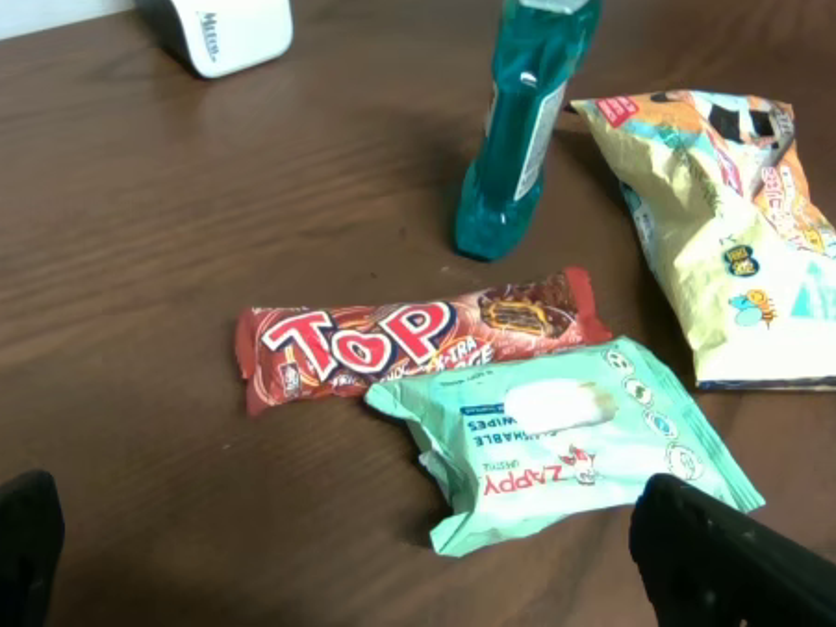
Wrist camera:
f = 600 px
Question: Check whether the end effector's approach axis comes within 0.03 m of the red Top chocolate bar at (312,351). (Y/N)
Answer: N

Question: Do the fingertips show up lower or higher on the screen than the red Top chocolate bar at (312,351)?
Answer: lower

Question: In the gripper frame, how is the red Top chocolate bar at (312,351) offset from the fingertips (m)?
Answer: left 0.012 m, down 0.062 m and forward 0.148 m

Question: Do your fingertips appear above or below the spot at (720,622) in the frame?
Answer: above

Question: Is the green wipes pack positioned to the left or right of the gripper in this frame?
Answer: right

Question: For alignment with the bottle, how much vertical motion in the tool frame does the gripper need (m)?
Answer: up 0.072 m

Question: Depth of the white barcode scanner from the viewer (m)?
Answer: 0.412 m

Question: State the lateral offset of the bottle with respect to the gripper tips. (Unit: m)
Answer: right 0.081 m

